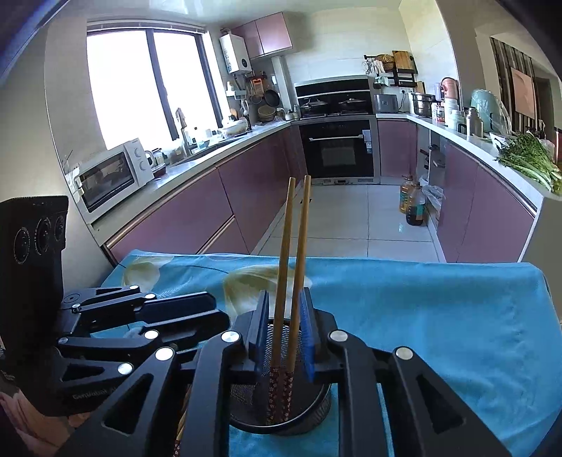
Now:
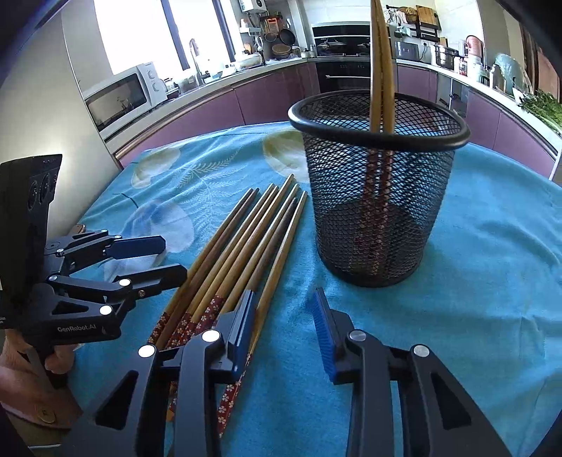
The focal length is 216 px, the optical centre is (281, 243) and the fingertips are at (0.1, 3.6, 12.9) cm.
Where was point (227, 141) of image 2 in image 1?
[196, 275]
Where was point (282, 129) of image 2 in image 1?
[241, 269]
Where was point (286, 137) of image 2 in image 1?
[243, 282]
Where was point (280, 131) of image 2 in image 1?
[238, 273]
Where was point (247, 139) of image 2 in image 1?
[212, 277]
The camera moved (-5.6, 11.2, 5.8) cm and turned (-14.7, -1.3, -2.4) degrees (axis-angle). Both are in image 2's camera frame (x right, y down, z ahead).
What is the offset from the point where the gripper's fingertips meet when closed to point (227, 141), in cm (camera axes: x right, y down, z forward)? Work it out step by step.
Match in image 1: (196, 275)
Lens distortion: too large to triangulate
Depth by eye: about 29.1 cm
Right of the camera: about -8.1 cm
Down from the camera: about -15.3 cm
Offset = (right, down, depth) - fingertips = (-8.1, -15.3, 29.1) - (0.1, 3.6, 12.9) = (-8.2, -18.9, 16.2) cm
Between the fingers? no
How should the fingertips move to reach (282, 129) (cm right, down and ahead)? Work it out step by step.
Match in image 1: (241, 269)
Lens distortion: too large to triangulate
Depth by eye: about 27.2 cm
Right of the camera: about 0.1 cm
Down from the camera: about -15.9 cm
Offset = (right, down, depth) - fingertips = (0.1, -15.9, 27.2) - (0.1, 3.6, 12.9) = (0.0, -19.5, 14.3) cm
Between the fingers? no
